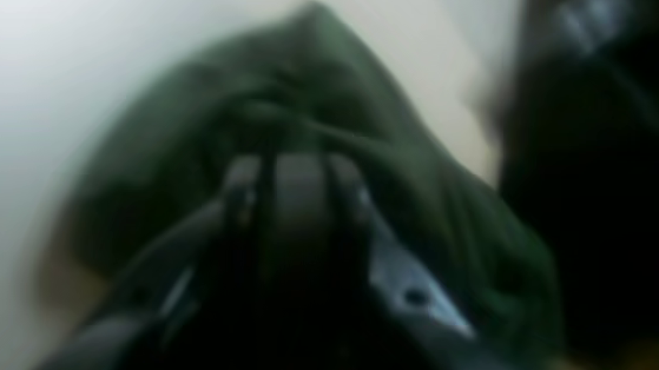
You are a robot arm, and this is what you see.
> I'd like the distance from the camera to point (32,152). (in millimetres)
Depth: 205 millimetres.
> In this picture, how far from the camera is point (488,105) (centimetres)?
I'd say 51.2 centimetres.
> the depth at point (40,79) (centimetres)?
Its depth is about 21.8 centimetres.
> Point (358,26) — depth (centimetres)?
40.1 centimetres from the camera.
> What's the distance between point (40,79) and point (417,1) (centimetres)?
Somewhere around 33.0 centimetres.
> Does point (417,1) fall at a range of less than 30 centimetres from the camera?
Nope
